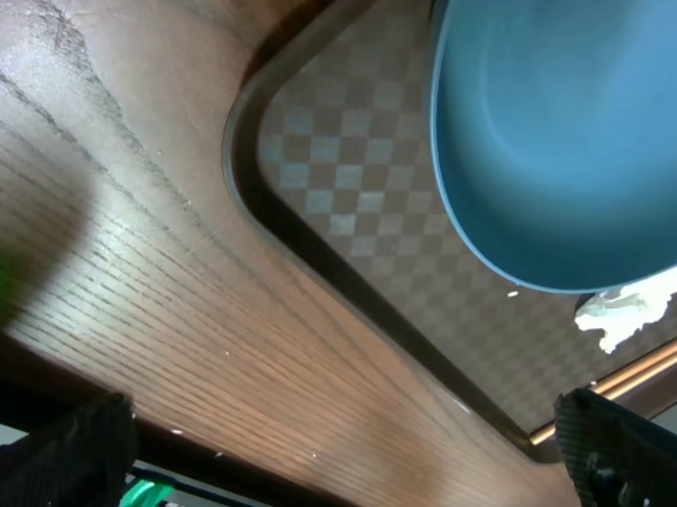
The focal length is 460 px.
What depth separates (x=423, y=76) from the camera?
0.192 metres

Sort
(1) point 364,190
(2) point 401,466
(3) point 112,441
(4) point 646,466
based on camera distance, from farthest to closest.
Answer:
(2) point 401,466, (1) point 364,190, (3) point 112,441, (4) point 646,466

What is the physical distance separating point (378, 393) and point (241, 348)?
102 millimetres

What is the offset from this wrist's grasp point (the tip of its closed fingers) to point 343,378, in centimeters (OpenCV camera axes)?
(0.3, 4.4, 19.1)

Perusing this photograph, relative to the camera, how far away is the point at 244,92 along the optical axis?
17.6 centimetres

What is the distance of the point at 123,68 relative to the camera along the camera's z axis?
0.166 meters

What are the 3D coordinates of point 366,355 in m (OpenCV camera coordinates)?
(0.017, 0.062, 0.279)

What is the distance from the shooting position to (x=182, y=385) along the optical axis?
0.850 ft

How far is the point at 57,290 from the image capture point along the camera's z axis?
0.209 m

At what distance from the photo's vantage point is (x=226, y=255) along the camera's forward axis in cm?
21.9

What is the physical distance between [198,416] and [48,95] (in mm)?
192

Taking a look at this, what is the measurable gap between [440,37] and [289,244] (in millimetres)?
114

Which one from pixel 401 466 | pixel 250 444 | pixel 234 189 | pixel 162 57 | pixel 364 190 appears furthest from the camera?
pixel 401 466

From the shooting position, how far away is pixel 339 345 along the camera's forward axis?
0.270m

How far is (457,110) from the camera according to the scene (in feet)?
0.647

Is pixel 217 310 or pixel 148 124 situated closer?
pixel 148 124

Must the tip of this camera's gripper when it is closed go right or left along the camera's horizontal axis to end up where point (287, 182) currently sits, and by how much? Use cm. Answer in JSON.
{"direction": "left", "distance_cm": 2.3}

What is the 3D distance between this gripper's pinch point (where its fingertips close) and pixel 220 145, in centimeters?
13.2

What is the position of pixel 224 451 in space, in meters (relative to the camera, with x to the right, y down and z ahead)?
(-0.075, 0.131, 0.301)

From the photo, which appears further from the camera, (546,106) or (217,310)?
(217,310)

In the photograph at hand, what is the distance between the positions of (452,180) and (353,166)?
4.6 cm

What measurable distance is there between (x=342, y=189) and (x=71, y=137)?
112 millimetres

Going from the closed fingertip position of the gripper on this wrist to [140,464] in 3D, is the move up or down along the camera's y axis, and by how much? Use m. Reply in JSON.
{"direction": "down", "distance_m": 0.087}

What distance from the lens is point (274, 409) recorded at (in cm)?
28.8

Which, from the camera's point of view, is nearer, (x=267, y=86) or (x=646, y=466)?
(x=646, y=466)

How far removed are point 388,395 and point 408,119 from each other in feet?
0.610

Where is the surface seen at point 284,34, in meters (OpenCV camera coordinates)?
(-0.020, -0.083, 0.172)
